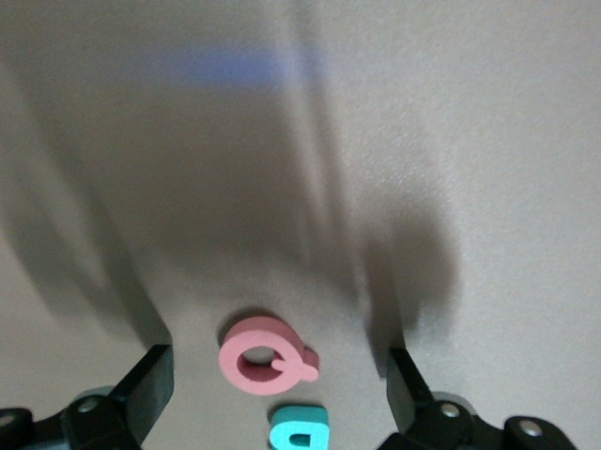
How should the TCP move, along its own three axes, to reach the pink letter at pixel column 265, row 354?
0.2 inches to the left, 0.6 inches up and 0.8 inches back
